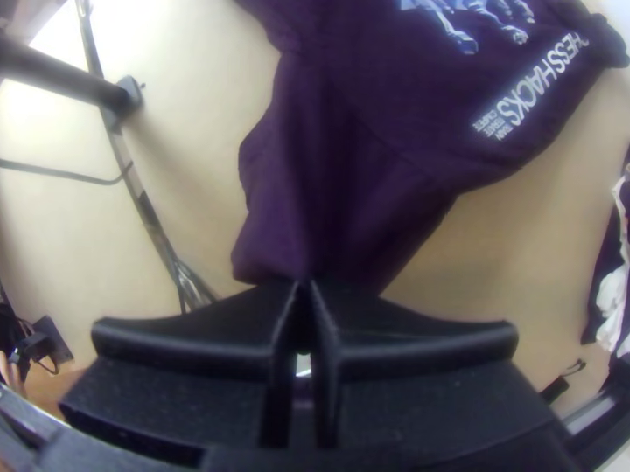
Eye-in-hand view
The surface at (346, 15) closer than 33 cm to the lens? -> yep
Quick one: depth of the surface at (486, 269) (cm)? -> 28 cm
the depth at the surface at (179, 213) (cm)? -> 27 cm
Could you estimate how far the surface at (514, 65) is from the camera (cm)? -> 21 cm
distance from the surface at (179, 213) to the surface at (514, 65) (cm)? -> 37 cm
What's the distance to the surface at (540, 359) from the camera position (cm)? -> 30 cm
